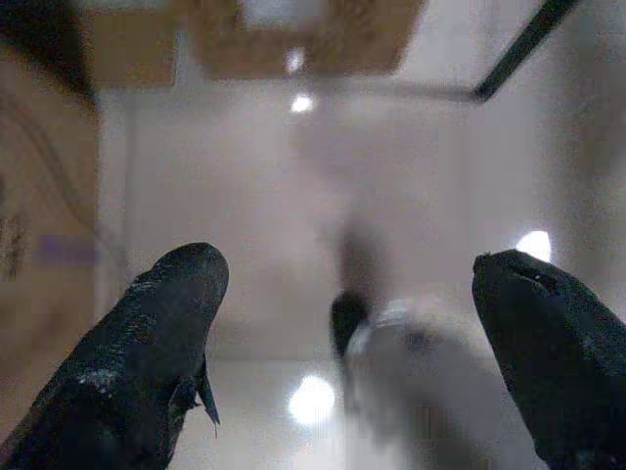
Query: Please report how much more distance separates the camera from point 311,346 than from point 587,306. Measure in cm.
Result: 56.9
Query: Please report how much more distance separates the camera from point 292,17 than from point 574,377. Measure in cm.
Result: 46.9
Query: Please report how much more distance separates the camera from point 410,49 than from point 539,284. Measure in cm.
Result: 56.9
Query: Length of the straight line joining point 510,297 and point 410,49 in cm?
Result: 65.4
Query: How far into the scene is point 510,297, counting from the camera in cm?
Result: 8.4
